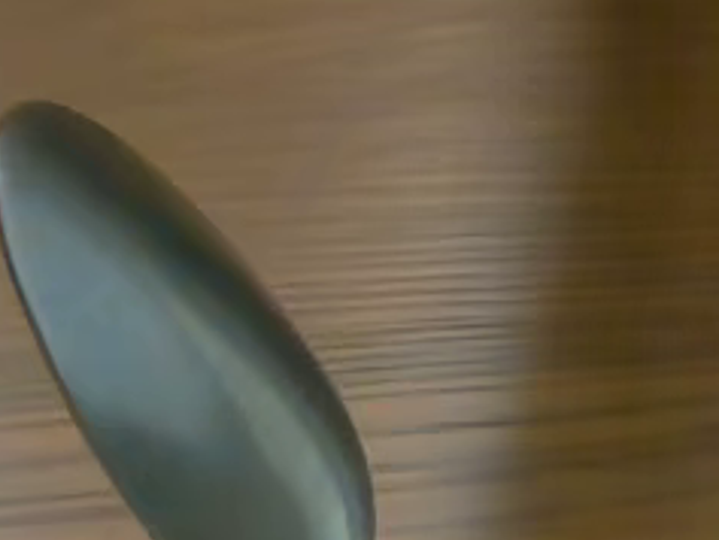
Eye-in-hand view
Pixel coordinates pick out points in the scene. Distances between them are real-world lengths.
* **the point at (x=386, y=514) distance from the point at (x=635, y=31):** 4 inches
* **sensor-to-point at (x=386, y=514) distance:** 7 inches
* **the point at (x=565, y=210) ↔ the point at (x=489, y=453) distance:** 2 inches
* **measured distance the point at (x=19, y=71) to the point at (x=368, y=341):** 3 inches
* **the point at (x=517, y=74) observed depth:** 6 inches
